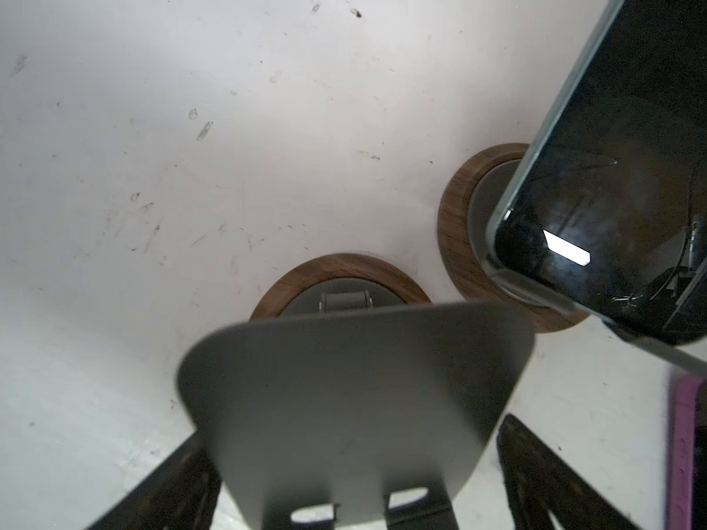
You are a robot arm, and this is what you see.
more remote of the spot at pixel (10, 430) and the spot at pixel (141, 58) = The spot at pixel (141, 58)
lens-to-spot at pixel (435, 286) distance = 14.6 centimetres
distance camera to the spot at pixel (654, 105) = 7.3 centimetres
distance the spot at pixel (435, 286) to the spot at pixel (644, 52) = 10.1 centimetres
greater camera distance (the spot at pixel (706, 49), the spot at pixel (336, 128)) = The spot at pixel (336, 128)
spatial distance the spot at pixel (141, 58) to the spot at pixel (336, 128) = 11.0 centimetres
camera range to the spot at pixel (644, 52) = 7.0 centimetres
